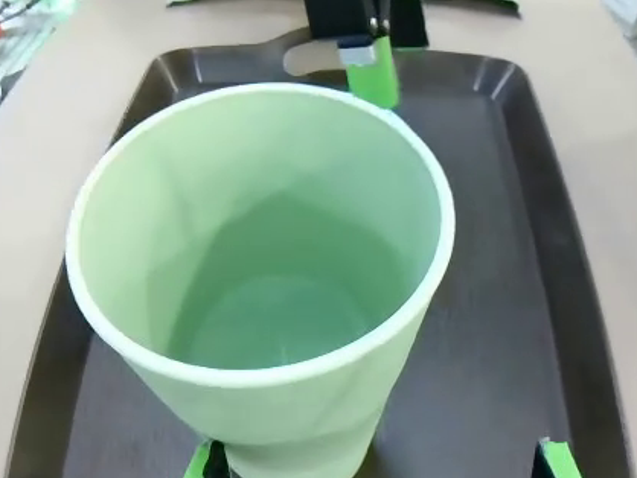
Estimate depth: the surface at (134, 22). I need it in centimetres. About 49.9 centimetres from the camera.
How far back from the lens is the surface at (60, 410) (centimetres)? Roughly 24.9 centimetres.
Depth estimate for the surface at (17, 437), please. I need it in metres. Estimated at 0.220 metres.
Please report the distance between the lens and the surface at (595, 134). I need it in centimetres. That's 37.7 centimetres.
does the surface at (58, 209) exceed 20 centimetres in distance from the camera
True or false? true
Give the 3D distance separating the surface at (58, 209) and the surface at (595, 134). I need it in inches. I get 15.2 inches.
